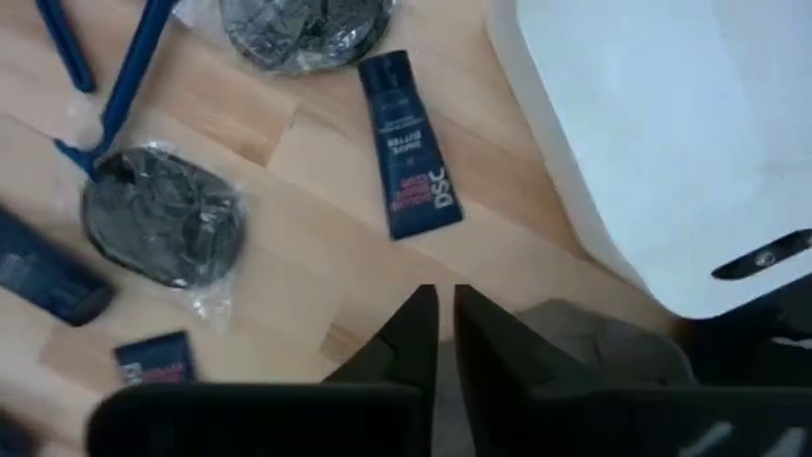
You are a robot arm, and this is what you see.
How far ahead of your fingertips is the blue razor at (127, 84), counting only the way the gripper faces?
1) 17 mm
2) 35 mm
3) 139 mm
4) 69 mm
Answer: 3
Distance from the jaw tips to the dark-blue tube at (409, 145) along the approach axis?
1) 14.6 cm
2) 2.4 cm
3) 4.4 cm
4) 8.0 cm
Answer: 1
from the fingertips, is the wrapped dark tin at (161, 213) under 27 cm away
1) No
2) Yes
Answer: 2
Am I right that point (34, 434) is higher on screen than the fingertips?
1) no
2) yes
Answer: 1
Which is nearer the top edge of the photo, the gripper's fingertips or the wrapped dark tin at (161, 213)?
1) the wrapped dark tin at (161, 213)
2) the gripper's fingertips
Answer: 1
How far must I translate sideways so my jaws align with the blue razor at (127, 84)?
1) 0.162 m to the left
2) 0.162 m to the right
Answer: 1
